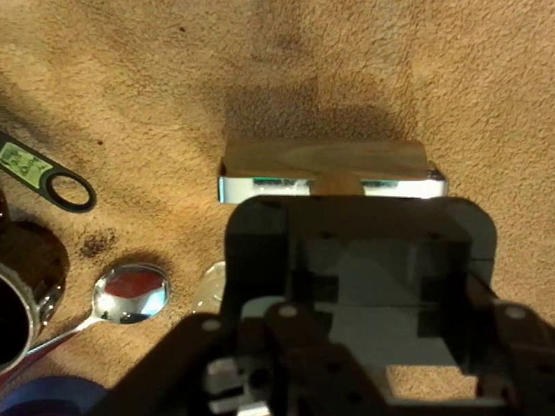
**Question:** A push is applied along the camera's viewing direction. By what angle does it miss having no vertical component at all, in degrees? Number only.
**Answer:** 73

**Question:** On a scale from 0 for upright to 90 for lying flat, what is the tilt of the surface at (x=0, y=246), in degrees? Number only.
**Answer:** 2

